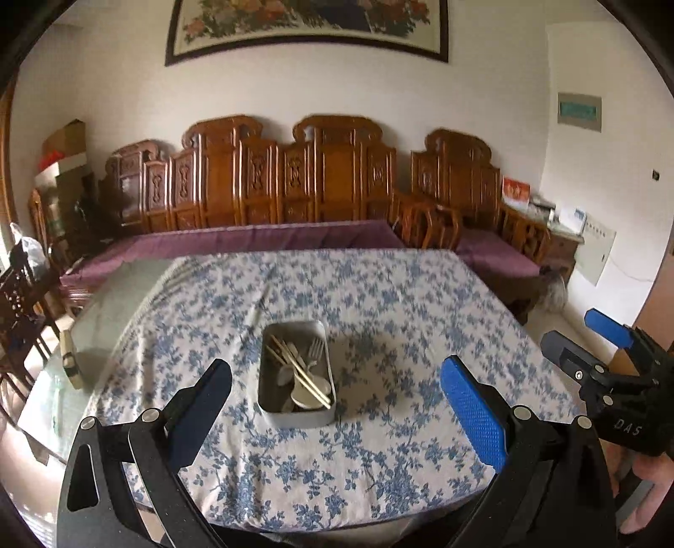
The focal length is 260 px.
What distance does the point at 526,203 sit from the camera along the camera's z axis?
4.890 ft

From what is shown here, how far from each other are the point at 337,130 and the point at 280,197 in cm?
51.3

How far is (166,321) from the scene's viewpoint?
0.557 m

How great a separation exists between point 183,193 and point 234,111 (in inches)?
23.15

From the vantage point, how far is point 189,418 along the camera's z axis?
0.236 feet

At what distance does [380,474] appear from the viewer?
309 millimetres

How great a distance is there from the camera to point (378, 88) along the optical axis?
120.4 centimetres

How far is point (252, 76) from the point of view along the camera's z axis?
109.2cm

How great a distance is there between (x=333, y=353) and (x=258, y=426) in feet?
0.706

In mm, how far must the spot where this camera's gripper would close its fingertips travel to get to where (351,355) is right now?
400

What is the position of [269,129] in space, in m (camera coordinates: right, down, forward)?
(-0.395, -0.928, 1.289)

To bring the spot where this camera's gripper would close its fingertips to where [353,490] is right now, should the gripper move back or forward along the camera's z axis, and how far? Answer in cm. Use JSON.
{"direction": "forward", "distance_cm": 15.6}

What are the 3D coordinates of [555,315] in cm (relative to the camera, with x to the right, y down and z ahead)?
(162.9, 21.7, 140.6)

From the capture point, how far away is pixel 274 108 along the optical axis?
122.4 centimetres

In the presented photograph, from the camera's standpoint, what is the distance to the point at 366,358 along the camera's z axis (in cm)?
50.8

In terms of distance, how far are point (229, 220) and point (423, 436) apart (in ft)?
4.812

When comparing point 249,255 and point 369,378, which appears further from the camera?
point 249,255

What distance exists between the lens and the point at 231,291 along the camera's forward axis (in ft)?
2.235

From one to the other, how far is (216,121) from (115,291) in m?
1.133

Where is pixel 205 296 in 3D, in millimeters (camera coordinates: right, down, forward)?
(-364, 27, 656)

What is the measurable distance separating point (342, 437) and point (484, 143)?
185.4 cm

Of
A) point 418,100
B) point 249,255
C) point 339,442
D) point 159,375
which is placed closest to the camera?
point 339,442

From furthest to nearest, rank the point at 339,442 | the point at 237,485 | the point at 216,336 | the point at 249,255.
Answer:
the point at 249,255, the point at 216,336, the point at 339,442, the point at 237,485

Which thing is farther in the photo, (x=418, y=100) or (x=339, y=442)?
(x=418, y=100)

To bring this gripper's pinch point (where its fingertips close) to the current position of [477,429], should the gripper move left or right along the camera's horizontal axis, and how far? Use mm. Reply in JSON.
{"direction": "right", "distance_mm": 51}

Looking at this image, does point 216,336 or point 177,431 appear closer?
point 177,431

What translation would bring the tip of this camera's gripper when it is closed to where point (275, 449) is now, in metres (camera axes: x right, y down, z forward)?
(-0.094, 0.216, 0.206)
